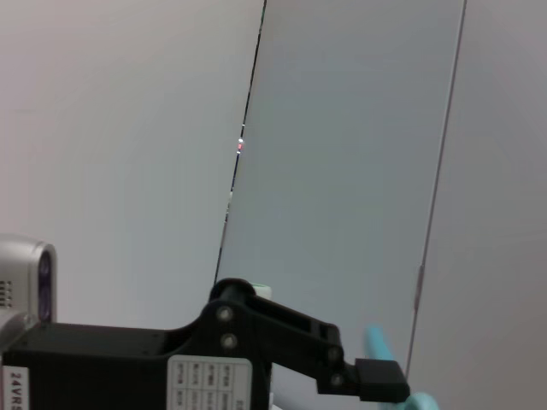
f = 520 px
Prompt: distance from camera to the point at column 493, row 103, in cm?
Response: About 52.8 cm from the camera.

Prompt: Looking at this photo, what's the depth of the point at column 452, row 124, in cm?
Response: The camera is 56.2 cm from the point at column 452, row 124.

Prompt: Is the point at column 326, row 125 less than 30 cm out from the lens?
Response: no

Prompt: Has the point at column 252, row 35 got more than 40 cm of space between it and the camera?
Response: yes

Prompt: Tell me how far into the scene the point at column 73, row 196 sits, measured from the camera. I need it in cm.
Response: It's roughly 72.2 cm from the lens.

